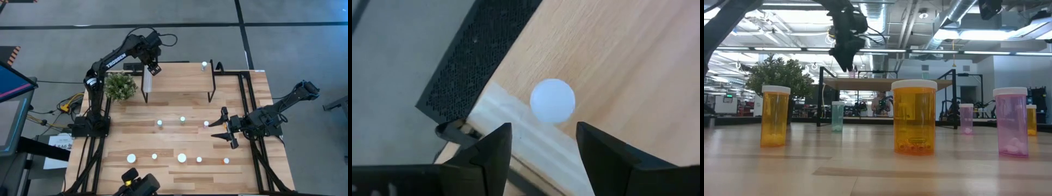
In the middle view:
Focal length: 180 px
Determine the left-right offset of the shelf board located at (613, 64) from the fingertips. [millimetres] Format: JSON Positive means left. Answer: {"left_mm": -65}
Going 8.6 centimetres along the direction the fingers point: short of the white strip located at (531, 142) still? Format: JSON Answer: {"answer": false}
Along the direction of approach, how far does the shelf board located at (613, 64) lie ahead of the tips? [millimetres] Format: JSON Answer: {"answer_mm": 59}
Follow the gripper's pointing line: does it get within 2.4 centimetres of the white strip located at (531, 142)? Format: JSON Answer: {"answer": false}
